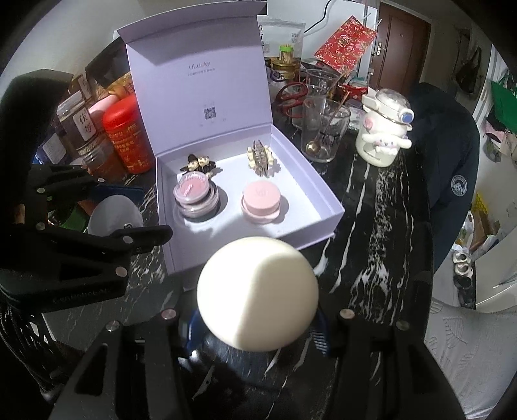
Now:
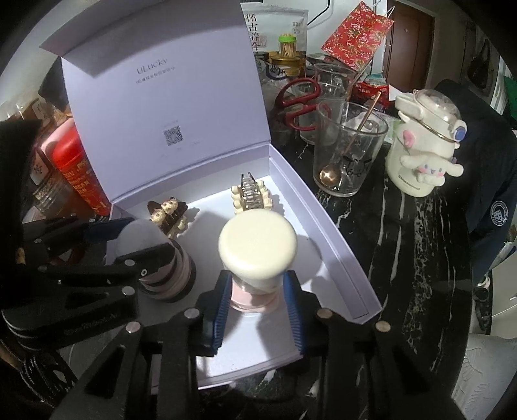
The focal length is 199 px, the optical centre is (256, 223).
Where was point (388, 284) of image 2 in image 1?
[355, 215]
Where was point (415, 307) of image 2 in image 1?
[378, 234]
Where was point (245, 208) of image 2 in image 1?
[255, 161]
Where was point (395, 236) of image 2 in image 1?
[360, 188]
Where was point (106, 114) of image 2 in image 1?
[163, 92]
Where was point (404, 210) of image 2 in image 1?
[368, 174]
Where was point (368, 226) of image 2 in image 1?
[339, 181]
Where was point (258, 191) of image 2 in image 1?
[264, 152]
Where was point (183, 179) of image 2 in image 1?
[212, 143]
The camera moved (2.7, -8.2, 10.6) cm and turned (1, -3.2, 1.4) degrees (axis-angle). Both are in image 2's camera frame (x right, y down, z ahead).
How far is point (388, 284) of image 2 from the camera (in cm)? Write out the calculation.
Same point in image 1: (355, 215)
Lens distortion: too large to triangulate
Estimated depth ≈ 18.4 cm
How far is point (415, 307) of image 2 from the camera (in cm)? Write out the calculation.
Same point in image 1: (378, 234)
Lens distortion: too large to triangulate
Estimated depth ≈ 16.1 cm
